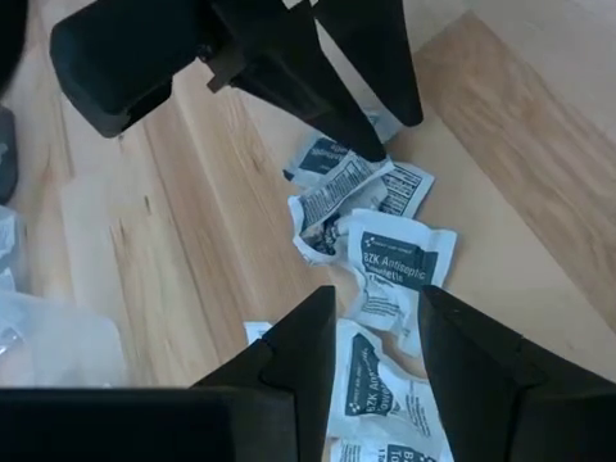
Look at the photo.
Question: Checking: how far is the surface at (x=516, y=180) from my camera right now? Reply in plain English.
Answer: 173 millimetres, roughly.

Question: Checking: how far is the surface at (x=268, y=126) from my camera right now? Reply in plain English.
Answer: 257 millimetres, roughly.

Question: Checking: how far is the surface at (x=377, y=371) from my camera right now? Reply in plain English.
Answer: 174 millimetres, roughly.

Question: Checking: how far is the surface at (x=475, y=179) from my camera right now? Reply in plain English.
Answer: 183 millimetres, roughly.

Question: Checking: how far is the surface at (x=330, y=107) from my camera right now? Reply in plain English.
Answer: 167 millimetres, roughly.

Question: Checking: how far is the surface at (x=48, y=290) from my camera right now? Reply in plain English.
Answer: 322 millimetres, roughly.

Question: If I'm looking through this camera, how far away is the surface at (x=304, y=196)? Reply in plain English.
Answer: Close to 203 millimetres.

